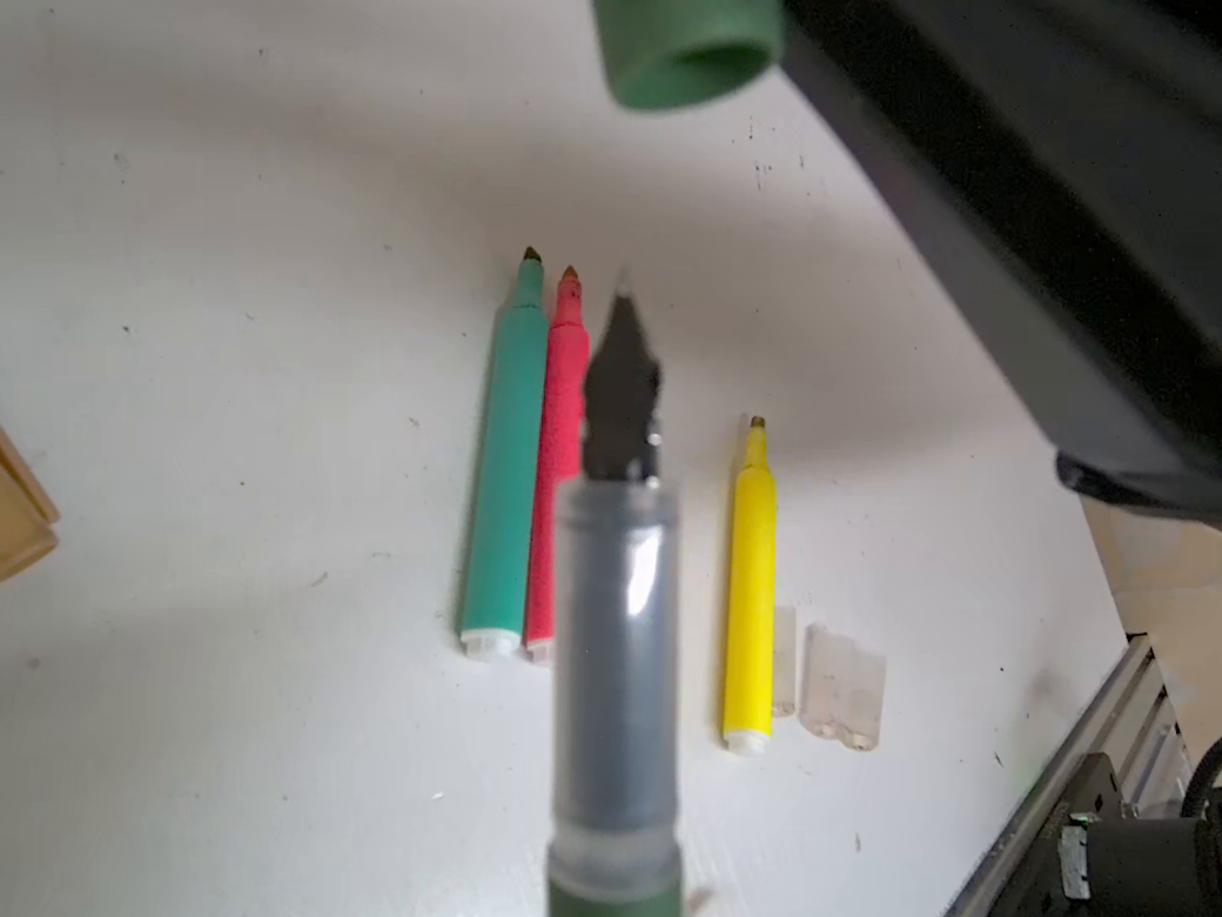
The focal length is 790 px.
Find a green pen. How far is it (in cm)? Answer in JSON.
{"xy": [494, 604], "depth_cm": 19.7}
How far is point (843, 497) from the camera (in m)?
0.352
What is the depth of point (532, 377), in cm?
22.7
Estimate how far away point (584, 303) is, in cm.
26.5
